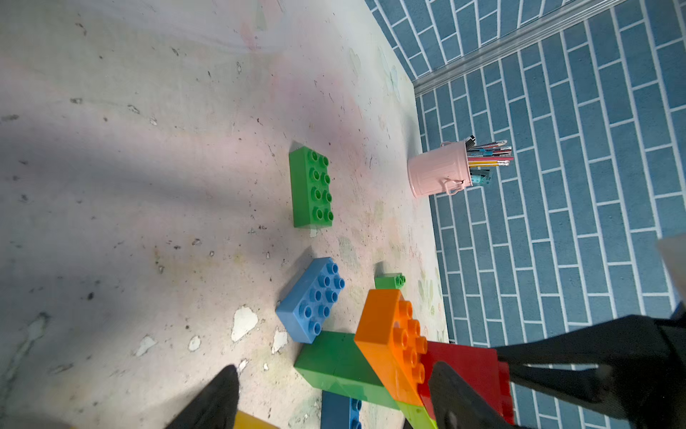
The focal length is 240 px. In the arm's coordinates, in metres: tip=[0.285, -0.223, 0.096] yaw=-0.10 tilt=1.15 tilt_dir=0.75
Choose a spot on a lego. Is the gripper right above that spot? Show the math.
Lego: pixel (303, 310)
Spot straight below the gripper: (214, 347)
Offset right in the picture ≈ 0.050 m
Offset up in the picture ≈ 0.018 m
Picture right, in the arm's axes = (cos(yaw), sin(yaw)) = (cos(-0.10), sin(-0.10)) = (0.995, -0.100)
Picture up, in the arm's axes = (-sin(yaw), cos(yaw)) = (0.100, 0.995)
Move = offset right × picture right + offset up × picture up = 0.050 × (0.995, -0.100) + 0.018 × (0.100, 0.995) = (0.052, 0.013) m
New position = tip + move = (0.285, -0.223) + (0.052, 0.013) = (0.337, -0.210) m
Length of the move = √(0.052² + 0.013²) = 0.054 m
Lined up (within 0.02 m)? 0.054 ≥ 0.02, so no
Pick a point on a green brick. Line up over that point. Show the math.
Green brick: pixel (313, 215)
Spot straight below the gripper: (214, 347)
Offset right in the picture ≈ 0.060 m
Offset up in the picture ≈ 0.089 m
Picture right, in the arm's axes = (cos(yaw), sin(yaw)) = (cos(-0.10), sin(-0.10)) = (0.995, -0.100)
Picture up, in the arm's axes = (-sin(yaw), cos(yaw)) = (0.100, 0.995)
Move = offset right × picture right + offset up × picture up = 0.060 × (0.995, -0.100) + 0.089 × (0.100, 0.995) = (0.069, 0.083) m
New position = tip + move = (0.285, -0.223) + (0.069, 0.083) = (0.354, -0.140) m
Length of the move = √(0.069² + 0.083²) = 0.108 m
Lined up to begin with (within 0.02 m)? 0.108 ≥ 0.02, so no
